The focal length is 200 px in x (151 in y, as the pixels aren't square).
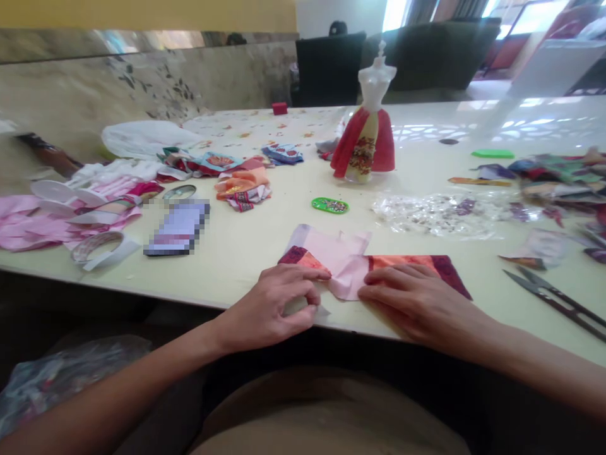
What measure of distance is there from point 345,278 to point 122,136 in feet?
2.87

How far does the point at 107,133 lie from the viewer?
2.009ft

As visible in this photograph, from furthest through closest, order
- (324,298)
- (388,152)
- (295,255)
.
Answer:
1. (388,152)
2. (295,255)
3. (324,298)

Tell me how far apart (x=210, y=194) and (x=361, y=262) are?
1.307 feet

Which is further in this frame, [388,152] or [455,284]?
[388,152]

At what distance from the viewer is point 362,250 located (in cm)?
31.0

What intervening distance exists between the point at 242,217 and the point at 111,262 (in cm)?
24.0

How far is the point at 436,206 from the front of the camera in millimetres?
379

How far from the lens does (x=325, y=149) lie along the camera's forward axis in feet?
1.87

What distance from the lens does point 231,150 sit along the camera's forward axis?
2.227 ft

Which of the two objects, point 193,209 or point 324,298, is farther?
point 193,209

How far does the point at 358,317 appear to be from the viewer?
240mm

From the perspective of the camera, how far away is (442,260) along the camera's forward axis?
0.28 meters

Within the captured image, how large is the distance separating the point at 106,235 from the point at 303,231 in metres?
0.38

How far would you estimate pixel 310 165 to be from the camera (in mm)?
551

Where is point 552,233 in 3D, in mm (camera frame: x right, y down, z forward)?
(398, 13, 312)

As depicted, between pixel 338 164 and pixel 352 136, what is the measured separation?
0.233 ft

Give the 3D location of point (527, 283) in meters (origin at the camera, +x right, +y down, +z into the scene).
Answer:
(0.293, 0.098, 0.252)

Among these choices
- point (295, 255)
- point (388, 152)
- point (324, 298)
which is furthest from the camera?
point (388, 152)

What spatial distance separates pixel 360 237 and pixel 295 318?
7.78 inches

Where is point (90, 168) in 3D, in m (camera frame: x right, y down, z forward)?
(-0.626, -0.228, 0.584)

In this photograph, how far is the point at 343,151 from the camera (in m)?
0.41
